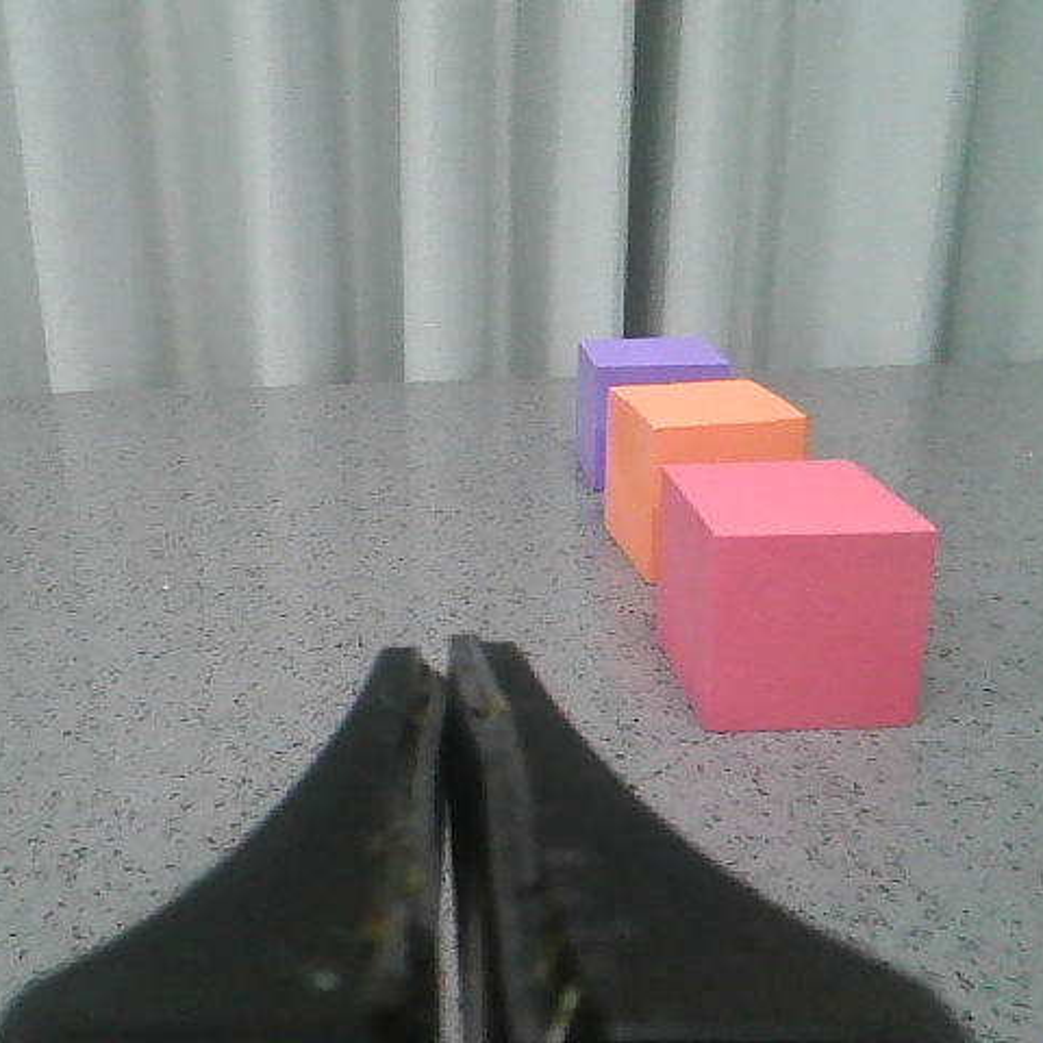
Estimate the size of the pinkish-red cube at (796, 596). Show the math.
Actual span ≈ 8.0 cm
Edges: (659, 596), (931, 596)
Span in pixels = 931 − 659 = 272 px
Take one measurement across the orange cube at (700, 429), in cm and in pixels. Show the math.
Actual span ≈ 7.9 cm
Edges: (604, 509), (757, 383)
Span in pixels = √((757 − 604)² + (509 − 383)²) = 198 px
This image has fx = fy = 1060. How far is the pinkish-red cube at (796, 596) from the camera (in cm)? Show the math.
Distance from the camera = focal length × actual span / span in pixels = 1060 × 8.0 / 272 = 31.2 cm
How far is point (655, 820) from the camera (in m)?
0.08
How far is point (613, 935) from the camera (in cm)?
6.4
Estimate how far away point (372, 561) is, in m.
0.42
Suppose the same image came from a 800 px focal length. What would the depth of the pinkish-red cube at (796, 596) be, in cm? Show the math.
Distance from the camera = focal length × actual span / span in pixels = 800 × 8.0 / 272 = 23.5 cm
